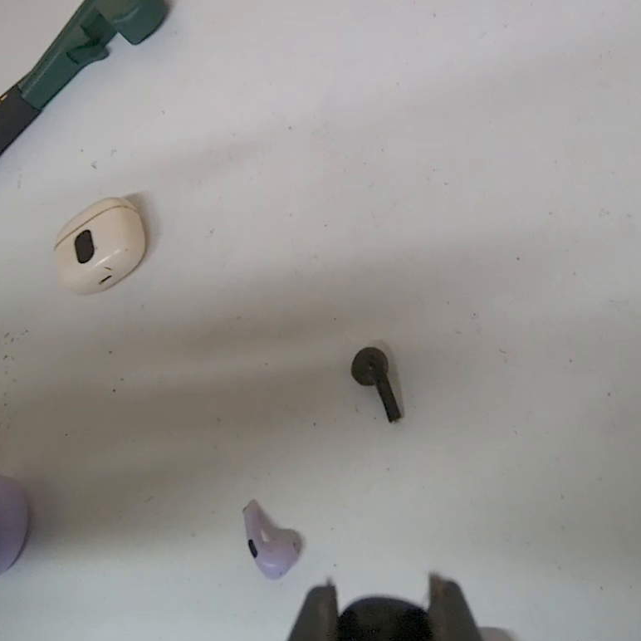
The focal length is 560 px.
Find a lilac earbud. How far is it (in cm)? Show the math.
Location: (276, 545)
Edges: (244, 525), (293, 564)
Span in the image = sqrt((293 - 244)**2 + (564 - 525)**2) = 63 px
Physical span ~ 2.6 cm
Distance from the camera = focal length * physical span / span in the image = 560 * 2.6 / 63 = 23.1 cm
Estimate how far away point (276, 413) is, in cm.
26.1
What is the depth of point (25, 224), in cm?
36.8
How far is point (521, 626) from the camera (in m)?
0.20
